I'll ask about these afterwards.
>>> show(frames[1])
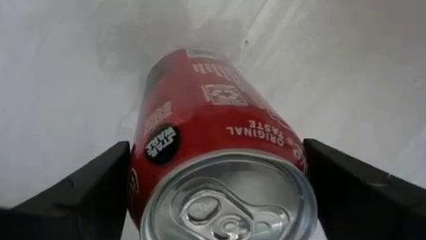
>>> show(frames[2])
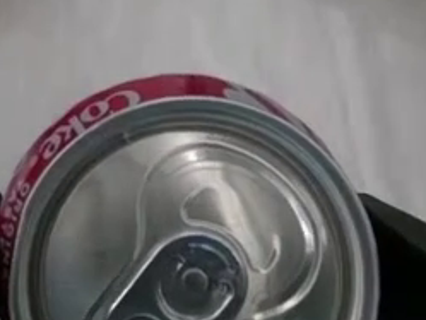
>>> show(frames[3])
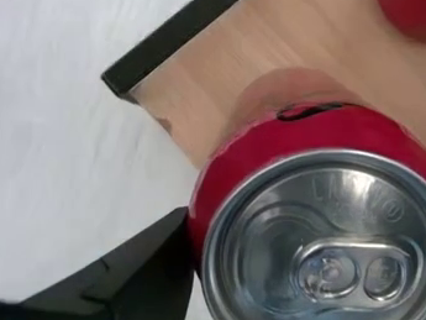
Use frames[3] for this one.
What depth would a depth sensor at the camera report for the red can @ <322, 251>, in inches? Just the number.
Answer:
3.1
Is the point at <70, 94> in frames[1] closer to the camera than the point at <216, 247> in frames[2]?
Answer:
No
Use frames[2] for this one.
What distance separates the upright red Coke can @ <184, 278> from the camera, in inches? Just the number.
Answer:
3.3
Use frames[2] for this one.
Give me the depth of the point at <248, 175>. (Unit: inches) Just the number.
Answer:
3.4
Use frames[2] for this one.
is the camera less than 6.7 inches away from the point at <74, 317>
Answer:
Yes
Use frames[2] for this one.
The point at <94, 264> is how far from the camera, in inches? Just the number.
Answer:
3.2
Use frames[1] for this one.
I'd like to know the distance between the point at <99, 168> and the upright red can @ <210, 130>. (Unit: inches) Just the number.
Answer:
1.3
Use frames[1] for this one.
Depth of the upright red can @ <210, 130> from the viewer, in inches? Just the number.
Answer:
3.2
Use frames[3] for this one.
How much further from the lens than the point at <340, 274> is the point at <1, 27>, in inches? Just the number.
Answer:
11.1
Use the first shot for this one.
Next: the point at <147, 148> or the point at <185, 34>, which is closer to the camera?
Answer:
point at <147, 148>
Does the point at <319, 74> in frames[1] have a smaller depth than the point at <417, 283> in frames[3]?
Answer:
No
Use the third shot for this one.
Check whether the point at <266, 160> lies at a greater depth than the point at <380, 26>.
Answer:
No
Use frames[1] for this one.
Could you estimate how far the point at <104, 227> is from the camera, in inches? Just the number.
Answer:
2.9
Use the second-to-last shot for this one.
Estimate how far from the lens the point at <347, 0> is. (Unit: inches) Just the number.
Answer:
8.4
